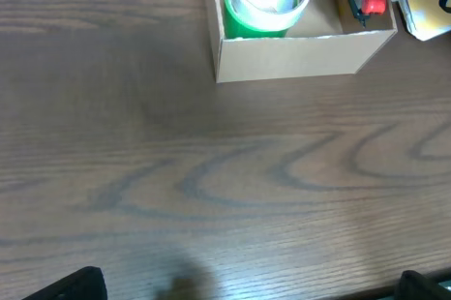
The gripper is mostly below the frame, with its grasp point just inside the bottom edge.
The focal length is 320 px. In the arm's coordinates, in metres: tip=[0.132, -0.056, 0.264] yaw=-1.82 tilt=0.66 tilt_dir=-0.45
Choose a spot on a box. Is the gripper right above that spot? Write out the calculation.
Box: at (328, 46)
Where the gripper would land: (210, 246)
Gap right in the image ≈ 0.116 m
Gap up in the image ≈ 0.214 m
Image right, in the arm's axes = (cos(yaw), sin(yaw)) = (cos(-1.82), sin(-1.82)) = (-0.247, -0.969)
Image up, in the arm's axes = (-sin(yaw), cos(yaw)) = (0.969, -0.247)
Move = gap right × image right + gap up × image up = 0.116 × (-0.247, -0.969) + 0.214 × (0.969, -0.247) = (0.179, -0.165) m
Goal = tip + move = (0.132, -0.056) + (0.179, -0.165) = (0.311, -0.221) m
Distance to move = √(0.179² + (-0.165)²) = 0.243 m
Lined up (within 0.02 m)? 0.243 ≥ 0.02, so no
